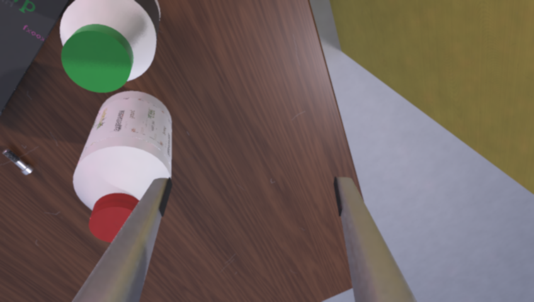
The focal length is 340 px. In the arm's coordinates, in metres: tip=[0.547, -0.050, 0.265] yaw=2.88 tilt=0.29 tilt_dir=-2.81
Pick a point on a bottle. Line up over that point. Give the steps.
Bottle: at (108, 41)
Where the gripper would land: (212, 52)
Gap right in the picture ≈ -0.054 m
Gap up in the picture ≈ 0.048 m
Picture right, in the arm's axes = (cos(yaw), sin(yaw)) = (cos(2.88), sin(2.88)) = (-0.966, 0.259)
Picture up, in the arm's axes = (-sin(yaw), cos(yaw)) = (-0.259, -0.966)
Move = gap right × picture right + gap up × picture up = -0.054 × (-0.966, 0.259) + 0.048 × (-0.259, -0.966) = (0.040, -0.060) m
Target = tip + move = (0.547, -0.050) + (0.040, -0.060) = (0.587, -0.110) m
Distance to move = √(0.040² + (-0.060)²) = 0.072 m
Lined up to begin with (within 0.02 m)? 0.072 ≥ 0.02, so no
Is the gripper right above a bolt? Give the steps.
Bolt: at (18, 162)
Where the gripper would land: (212, 52)
Gap right in the picture ≈ -0.181 m
Gap up in the picture ≈ -0.081 m
Picture right, in the arm's axes = (cos(yaw), sin(yaw)) = (cos(2.88), sin(2.88)) = (-0.966, 0.259)
Picture up, in the arm's axes = (-sin(yaw), cos(yaw)) = (-0.259, -0.966)
Move = gap right × picture right + gap up × picture up = -0.181 × (-0.966, 0.259) + (-0.081) × (-0.259, -0.966) = (0.196, 0.031) m
Target = tip + move = (0.547, -0.050) + (0.196, 0.031) = (0.743, -0.019) m
Distance to move = √(0.196² + 0.031²) = 0.198 m
Lined up (within 0.02 m)? 0.198 ≥ 0.02, so no
